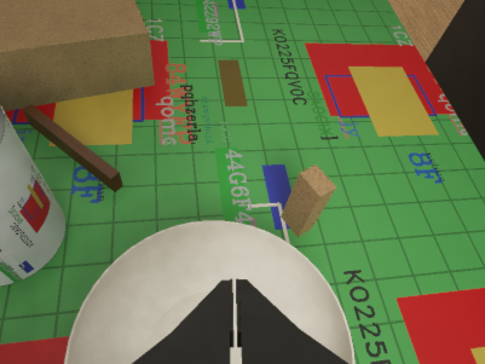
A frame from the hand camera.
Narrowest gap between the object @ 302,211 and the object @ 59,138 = 0.13m
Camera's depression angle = 55°
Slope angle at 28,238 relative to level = 90°
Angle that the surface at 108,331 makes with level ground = 40°
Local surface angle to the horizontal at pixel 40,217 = 90°
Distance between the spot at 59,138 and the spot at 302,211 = 0.19m
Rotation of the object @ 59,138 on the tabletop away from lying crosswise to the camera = 37°
